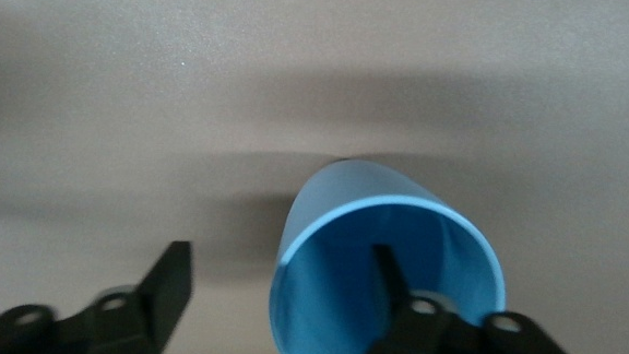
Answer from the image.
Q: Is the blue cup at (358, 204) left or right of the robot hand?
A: right
